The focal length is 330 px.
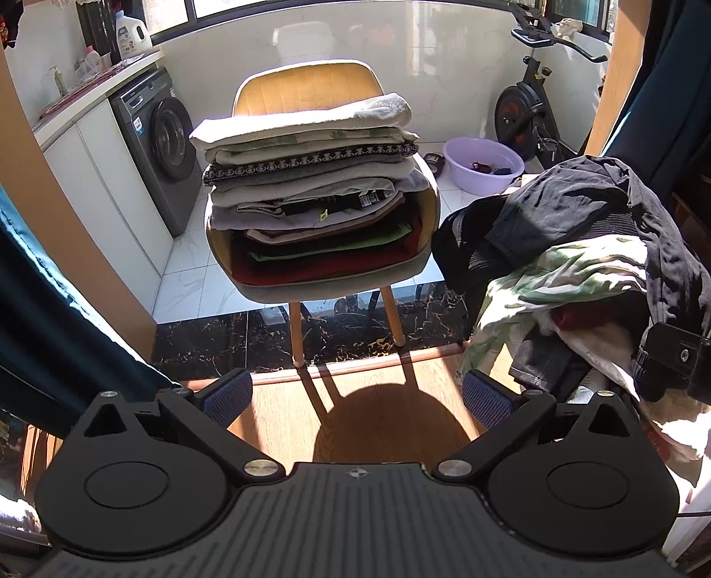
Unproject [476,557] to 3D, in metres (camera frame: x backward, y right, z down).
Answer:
(-0.036, 0.018, 0.041)

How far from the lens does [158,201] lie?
129.1cm

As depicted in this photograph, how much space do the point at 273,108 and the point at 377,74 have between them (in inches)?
43.85

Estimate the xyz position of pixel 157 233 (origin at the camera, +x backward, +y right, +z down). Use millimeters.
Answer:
(-1299, -914, -270)

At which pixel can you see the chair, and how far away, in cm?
[307,85], 76.5 cm

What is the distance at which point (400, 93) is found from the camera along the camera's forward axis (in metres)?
1.66

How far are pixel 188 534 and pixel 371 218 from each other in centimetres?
67.0

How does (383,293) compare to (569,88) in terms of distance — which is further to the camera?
(569,88)

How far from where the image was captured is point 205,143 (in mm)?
568

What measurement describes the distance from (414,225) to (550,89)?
1.56 meters

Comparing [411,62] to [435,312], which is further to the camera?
[411,62]

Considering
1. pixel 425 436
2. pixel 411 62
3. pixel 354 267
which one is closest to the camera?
pixel 354 267

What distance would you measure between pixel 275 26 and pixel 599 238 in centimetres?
170.5

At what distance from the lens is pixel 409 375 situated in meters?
0.99

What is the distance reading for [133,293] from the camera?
3.515 ft

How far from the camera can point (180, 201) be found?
1.46m

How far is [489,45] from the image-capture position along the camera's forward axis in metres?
1.42

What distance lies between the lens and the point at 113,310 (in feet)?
2.87
